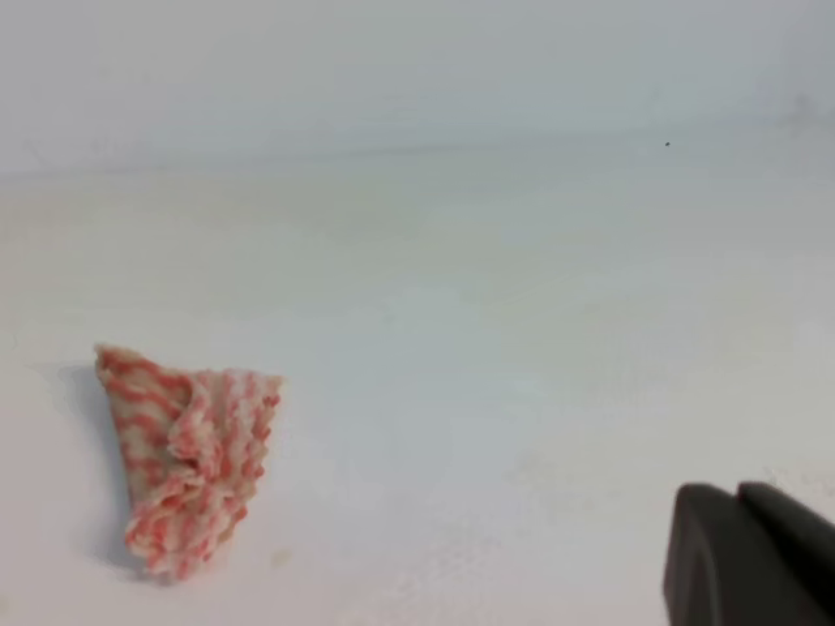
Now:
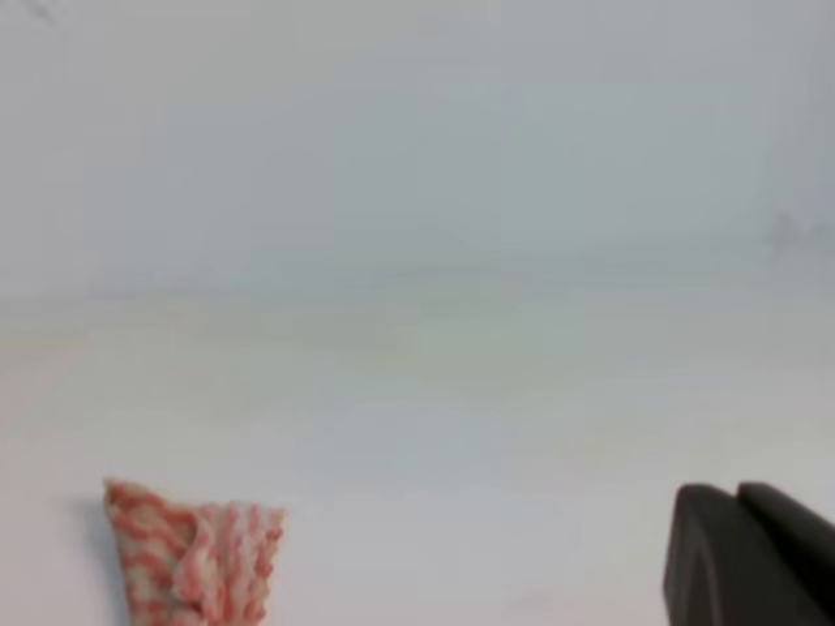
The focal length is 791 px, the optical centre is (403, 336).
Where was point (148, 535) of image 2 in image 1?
[142, 397]
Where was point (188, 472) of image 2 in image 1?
[182, 340]
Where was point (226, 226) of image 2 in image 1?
[216, 91]
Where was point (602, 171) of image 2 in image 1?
[615, 36]
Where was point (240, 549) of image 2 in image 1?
[237, 413]
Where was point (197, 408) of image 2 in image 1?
[190, 278]
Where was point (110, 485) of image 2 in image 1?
[102, 351]
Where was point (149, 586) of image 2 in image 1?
[144, 445]
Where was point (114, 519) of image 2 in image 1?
[106, 383]
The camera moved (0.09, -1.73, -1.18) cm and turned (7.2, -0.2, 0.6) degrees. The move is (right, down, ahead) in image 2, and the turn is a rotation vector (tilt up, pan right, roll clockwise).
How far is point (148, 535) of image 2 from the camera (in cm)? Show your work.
In image 1: (142, 397)
Lens distortion: small
With the camera's turn undone = (142, 397) rotated by (-7.2, 0.2, -0.6) degrees = (142, 501)
Parallax in y = 501 - 535 = -34 px
Pixels from centre = 501 - 336 = 165 px
Depth = (focal length * move down - pixels from centre * move ahead) / parallax = (791 * (-1.73) - 165 * (-1.18)) / (-34) = (-1368.43 - (-194.7)) / (-34) = -1173.73 / (-34) = 34.5 cm
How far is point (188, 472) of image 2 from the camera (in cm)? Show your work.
In image 1: (182, 340)
Lens distortion: small
With the camera's turn undone = (182, 340) rotated by (-7.2, 0.2, -0.6) degrees = (184, 442)
Parallax in y = 442 - 472 = -30 px
Pixels from centre = 442 - 336 = 106 px
Depth = (focal length * move down - pixels from centre * move ahead) / parallax = (791 * (-1.73) - 106 * (-1.18)) / (-30) = (-1368.43 - (-125.08)) / (-30) = -1243.35 / (-30) = 41.4 cm
